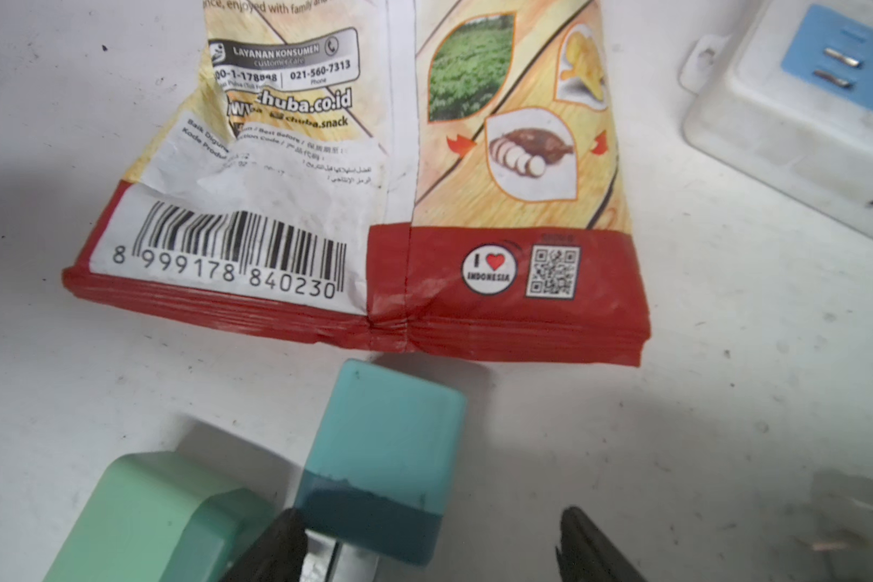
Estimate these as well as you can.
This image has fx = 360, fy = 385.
### How should I move, left or right, to get my gripper in line with the teal cube-shaped plastic plug? Answer in JSON.
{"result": "left"}

### Quick one: in the hand's frame, is the teal cube-shaped plastic plug up or down from the tool line, and how far (centimeters)? Answer in JSON. Count up as positive.
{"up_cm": 1}

